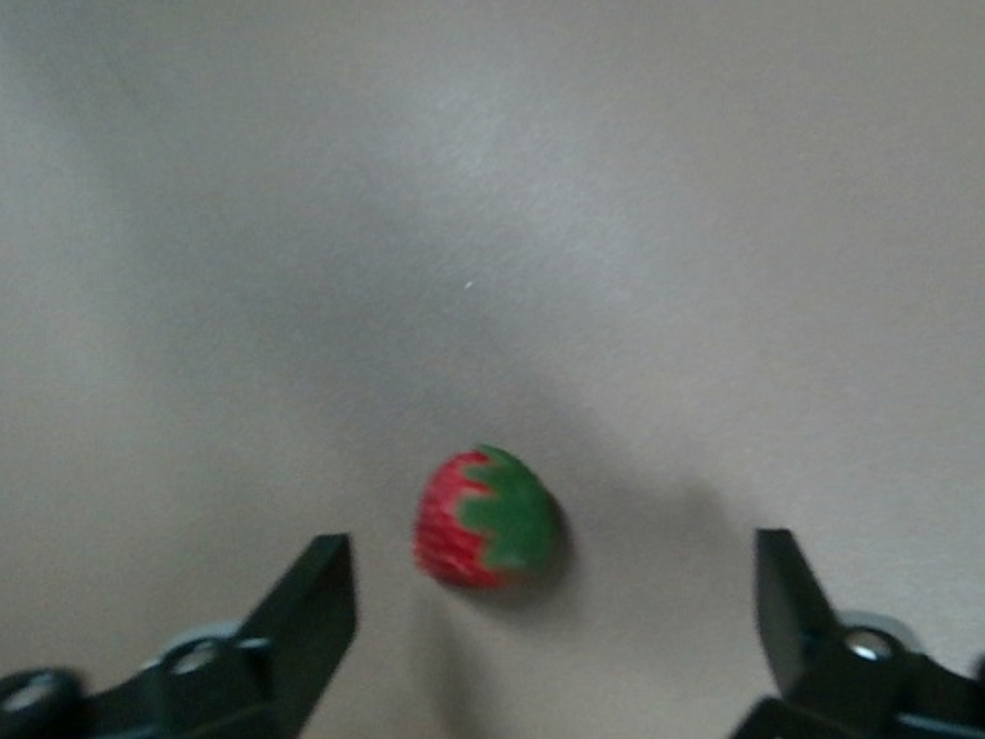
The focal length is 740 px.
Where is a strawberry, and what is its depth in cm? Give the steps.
Location: (488, 515)
Endpoints: (480, 588), (497, 448)
Apparent size = √((497 − 480)² + (588 − 448)²) = 141 px
Actual size ≈ 3.0 cm
Distance from the camera = focal length × actual size ÷ apparent size = 740 × 3.0 ÷ 141 = 15.7 cm
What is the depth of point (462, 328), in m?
0.193
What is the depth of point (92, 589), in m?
0.181
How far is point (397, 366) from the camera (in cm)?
19.1
